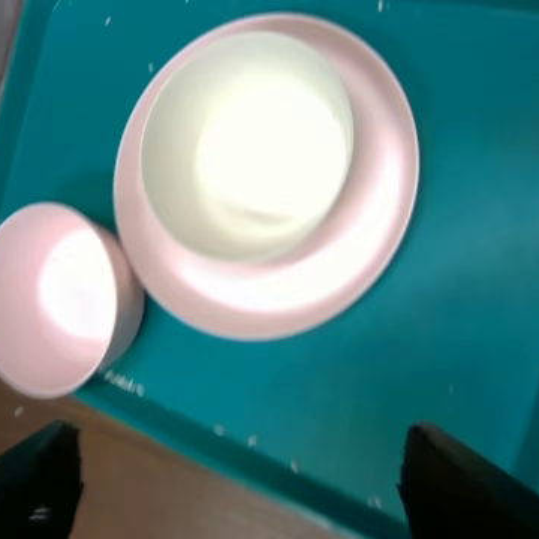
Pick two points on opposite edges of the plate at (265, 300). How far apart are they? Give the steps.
Real size: about 18.2 cm
Opposite edges: (116, 176), (416, 176)
Size in the image = 416 - 116 = 300 px
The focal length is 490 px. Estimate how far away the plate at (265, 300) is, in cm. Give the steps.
Depth = focal length * real size / size in the image = 490 * 18.2 / 300 = 29.7 cm
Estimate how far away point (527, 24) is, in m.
0.243
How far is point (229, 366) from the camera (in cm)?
30.0
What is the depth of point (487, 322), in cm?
24.3
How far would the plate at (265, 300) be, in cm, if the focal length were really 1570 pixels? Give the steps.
Depth = focal length * real size / size in the image = 1570 * 18.2 / 300 = 95.2 cm
